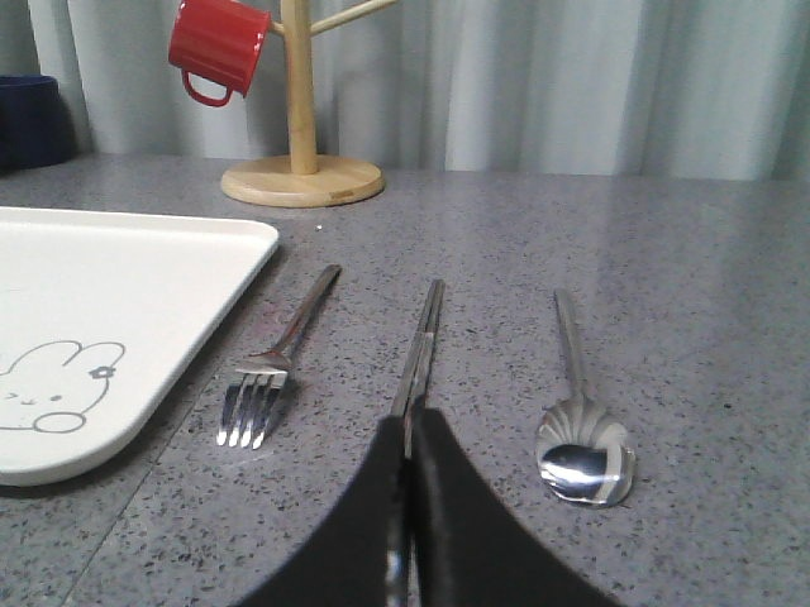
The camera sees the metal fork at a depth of 26.4 centimeters.
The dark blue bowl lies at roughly 60.8 centimeters from the camera.
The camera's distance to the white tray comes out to 34.4 centimeters.
